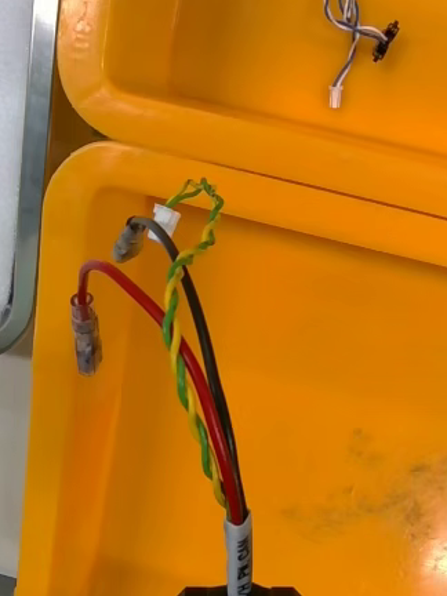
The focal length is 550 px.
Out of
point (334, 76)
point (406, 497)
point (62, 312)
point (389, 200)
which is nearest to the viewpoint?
point (389, 200)

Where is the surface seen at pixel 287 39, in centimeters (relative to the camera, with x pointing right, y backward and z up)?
(2.6, -22.9, 10.6)

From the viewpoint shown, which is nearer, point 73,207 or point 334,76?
point 73,207

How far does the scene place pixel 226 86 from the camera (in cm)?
23.8

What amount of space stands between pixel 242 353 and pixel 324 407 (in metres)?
0.050

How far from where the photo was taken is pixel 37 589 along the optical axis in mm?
250

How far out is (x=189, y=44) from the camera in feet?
0.775

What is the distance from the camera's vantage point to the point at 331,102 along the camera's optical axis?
231 mm

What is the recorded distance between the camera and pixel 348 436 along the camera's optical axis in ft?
0.899

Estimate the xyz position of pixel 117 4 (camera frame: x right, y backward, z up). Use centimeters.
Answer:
(-3.3, -18.0, 9.3)

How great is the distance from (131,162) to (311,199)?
61 mm

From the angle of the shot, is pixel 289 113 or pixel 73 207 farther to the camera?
pixel 289 113

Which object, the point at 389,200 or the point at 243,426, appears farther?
the point at 243,426

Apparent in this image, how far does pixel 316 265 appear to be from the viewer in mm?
253

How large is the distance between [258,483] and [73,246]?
16.6 centimetres

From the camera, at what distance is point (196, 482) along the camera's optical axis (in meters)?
0.296

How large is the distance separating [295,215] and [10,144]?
14.5cm

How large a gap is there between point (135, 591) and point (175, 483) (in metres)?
0.087

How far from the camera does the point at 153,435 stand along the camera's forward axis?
11.48 inches

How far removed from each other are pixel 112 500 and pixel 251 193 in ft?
0.683

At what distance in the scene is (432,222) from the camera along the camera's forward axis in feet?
0.589

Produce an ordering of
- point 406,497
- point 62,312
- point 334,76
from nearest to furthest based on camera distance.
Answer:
1. point 62,312
2. point 334,76
3. point 406,497

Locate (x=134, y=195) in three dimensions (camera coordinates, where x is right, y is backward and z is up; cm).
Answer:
(-3.3, -20.6, 3.8)
